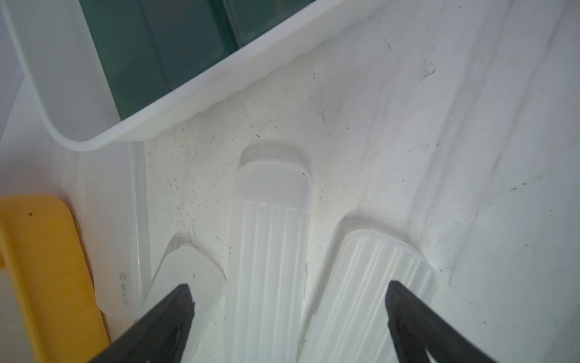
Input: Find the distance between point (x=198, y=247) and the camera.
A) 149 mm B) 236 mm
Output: B
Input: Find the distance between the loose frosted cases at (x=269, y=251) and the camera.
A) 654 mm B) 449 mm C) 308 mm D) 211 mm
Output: D
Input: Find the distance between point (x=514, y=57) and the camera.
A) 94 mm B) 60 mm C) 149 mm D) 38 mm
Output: C
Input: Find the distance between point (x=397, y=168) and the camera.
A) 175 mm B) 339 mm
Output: A
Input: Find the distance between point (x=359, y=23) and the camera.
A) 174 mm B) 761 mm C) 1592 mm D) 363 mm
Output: A
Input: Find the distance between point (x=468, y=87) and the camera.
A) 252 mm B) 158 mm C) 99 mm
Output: B
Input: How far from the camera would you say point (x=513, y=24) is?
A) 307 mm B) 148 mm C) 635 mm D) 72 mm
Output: B
